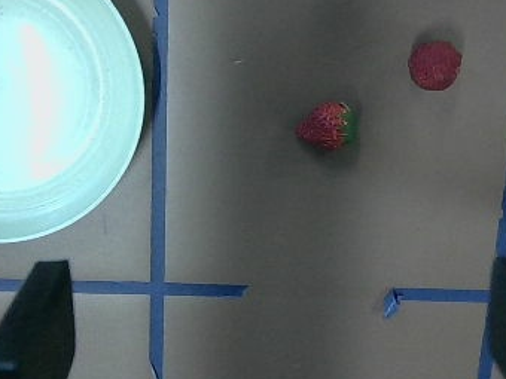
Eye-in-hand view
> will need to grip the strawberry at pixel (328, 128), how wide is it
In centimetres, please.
3.1 centimeters
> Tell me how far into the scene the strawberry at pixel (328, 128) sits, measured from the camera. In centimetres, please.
42.8 centimeters
